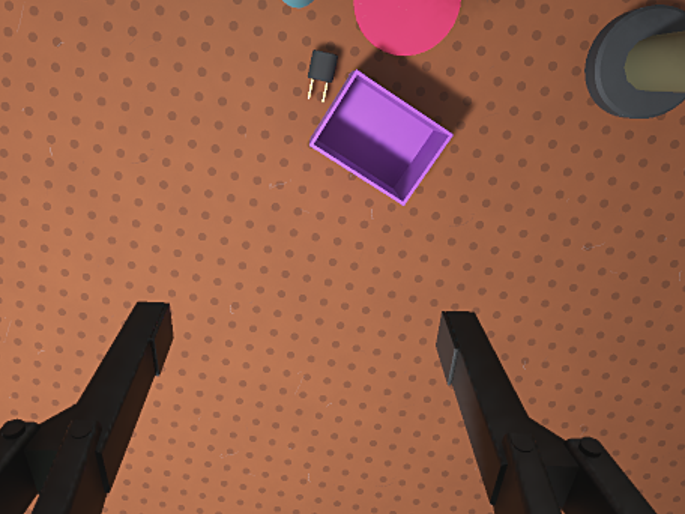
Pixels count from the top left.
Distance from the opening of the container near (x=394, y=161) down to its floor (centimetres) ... 5.8
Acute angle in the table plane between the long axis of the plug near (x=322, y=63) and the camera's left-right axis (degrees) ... 77
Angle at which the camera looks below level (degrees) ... 72
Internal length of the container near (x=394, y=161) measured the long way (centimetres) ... 8.7
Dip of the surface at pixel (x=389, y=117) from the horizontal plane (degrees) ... 0
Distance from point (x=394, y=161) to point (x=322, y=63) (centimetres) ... 10.8
